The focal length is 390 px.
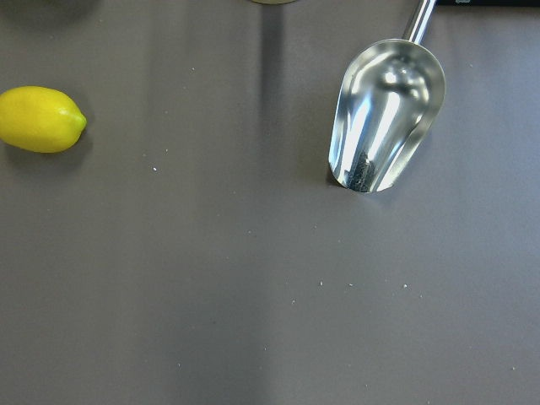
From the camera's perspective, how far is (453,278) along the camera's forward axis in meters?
0.377

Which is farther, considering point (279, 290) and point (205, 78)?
point (205, 78)

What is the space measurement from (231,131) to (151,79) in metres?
0.107

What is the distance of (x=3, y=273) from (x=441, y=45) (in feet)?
1.694

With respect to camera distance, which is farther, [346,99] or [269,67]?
[269,67]

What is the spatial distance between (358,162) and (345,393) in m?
0.218

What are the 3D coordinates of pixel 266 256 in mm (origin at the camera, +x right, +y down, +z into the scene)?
(-5, 55, 387)

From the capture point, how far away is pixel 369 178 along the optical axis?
0.382 meters

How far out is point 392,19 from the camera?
0.430 meters

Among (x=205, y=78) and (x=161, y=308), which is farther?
(x=205, y=78)

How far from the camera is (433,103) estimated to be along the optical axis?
374 mm

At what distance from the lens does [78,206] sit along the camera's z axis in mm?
403

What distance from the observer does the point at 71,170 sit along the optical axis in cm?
41.0

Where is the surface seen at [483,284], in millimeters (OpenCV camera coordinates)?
(205, 80, 375)

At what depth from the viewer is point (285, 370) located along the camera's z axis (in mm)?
367

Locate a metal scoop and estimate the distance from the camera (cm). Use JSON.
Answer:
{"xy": [389, 113], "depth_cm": 38.4}

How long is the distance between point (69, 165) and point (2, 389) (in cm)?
22.7

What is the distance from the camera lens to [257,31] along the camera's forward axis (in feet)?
1.418
